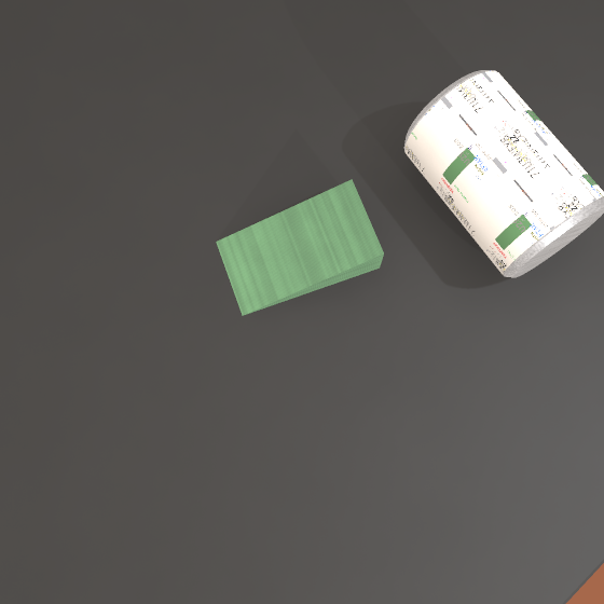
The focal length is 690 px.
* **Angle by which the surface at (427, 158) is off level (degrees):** 76
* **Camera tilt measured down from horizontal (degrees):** 72
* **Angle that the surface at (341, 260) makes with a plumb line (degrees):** 75
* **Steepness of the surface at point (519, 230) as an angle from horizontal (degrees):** 49
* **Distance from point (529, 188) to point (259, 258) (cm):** 16.8
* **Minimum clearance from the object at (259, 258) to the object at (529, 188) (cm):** 3.9
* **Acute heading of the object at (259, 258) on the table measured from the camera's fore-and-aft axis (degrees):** 69
